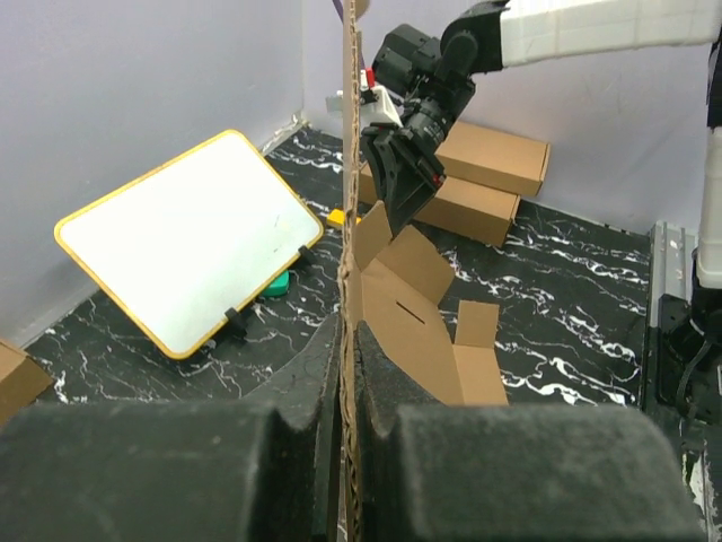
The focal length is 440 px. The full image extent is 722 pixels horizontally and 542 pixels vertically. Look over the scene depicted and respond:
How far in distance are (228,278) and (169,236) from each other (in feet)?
0.293

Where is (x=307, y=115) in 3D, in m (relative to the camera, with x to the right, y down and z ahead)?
(-0.103, -0.359, 1.003)

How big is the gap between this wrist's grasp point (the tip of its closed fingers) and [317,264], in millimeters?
525

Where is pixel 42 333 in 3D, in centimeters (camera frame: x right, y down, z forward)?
(-40.0, 7.7, 56.2)

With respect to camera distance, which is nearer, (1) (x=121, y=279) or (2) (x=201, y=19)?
(1) (x=121, y=279)

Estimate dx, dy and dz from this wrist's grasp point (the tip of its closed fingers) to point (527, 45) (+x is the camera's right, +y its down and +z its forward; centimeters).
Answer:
(17.6, -24.6, 28.7)

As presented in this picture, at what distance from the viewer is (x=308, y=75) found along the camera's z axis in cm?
94.0

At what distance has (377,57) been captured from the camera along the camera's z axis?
1.700 ft

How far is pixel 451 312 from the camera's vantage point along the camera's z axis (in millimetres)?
622

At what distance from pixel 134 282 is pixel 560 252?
0.633 metres

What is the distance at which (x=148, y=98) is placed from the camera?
624 mm

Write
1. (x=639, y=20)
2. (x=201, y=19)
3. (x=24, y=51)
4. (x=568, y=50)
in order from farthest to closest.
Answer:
(x=201, y=19) > (x=24, y=51) > (x=568, y=50) > (x=639, y=20)

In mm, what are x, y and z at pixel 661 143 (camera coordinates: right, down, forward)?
(497, -209, 703)

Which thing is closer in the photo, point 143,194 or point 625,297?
point 143,194

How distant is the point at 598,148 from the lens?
0.749 metres

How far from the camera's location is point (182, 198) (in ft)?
1.910

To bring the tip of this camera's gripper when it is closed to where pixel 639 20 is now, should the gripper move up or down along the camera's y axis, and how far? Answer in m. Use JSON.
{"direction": "up", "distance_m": 0.242}

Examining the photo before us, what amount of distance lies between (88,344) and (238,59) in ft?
1.714

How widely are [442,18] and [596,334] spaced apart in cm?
56.2

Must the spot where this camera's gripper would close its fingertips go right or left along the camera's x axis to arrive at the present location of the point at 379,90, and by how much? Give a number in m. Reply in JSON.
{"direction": "right", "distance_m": 0.030}

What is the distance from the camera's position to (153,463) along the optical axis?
0.101 feet

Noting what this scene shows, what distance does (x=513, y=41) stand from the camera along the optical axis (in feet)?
1.436

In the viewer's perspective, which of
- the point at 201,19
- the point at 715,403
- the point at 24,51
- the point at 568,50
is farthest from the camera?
the point at 201,19

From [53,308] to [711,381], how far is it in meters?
0.860

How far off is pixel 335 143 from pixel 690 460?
0.759 metres

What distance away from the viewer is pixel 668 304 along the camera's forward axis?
641 millimetres

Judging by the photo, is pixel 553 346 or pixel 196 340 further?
pixel 553 346
